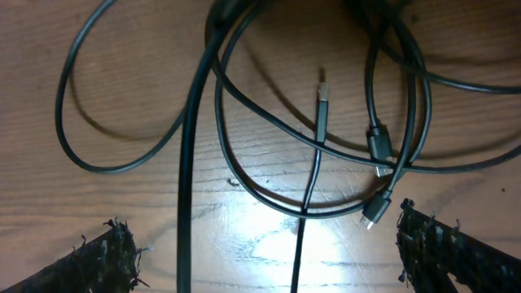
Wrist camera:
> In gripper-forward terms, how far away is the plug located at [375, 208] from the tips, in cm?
7.7 centimeters.
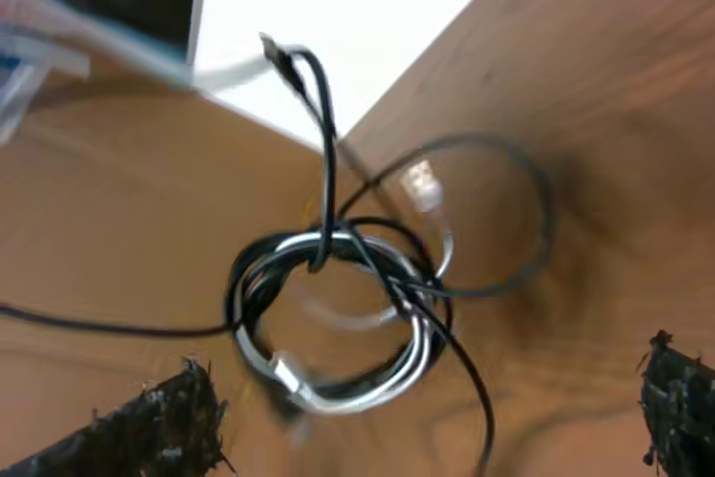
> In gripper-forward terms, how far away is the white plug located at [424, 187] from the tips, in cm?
40.9 centimeters.
